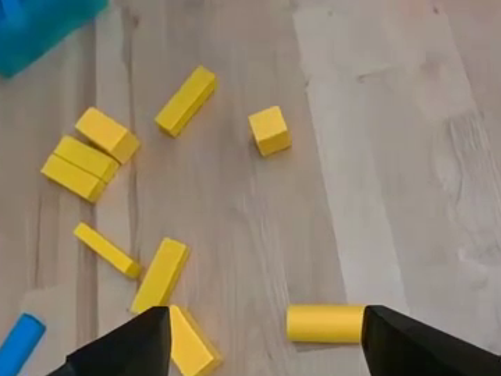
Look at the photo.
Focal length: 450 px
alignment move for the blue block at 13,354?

Left by 22.0 cm, down by 19.6 cm

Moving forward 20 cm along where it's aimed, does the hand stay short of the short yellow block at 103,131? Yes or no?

Yes

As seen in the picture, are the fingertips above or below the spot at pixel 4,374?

Above

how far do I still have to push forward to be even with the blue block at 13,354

~27.6 cm

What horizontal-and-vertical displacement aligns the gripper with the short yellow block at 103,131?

Left by 13.9 cm, up by 0.4 cm

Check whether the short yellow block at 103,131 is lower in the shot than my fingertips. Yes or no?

No

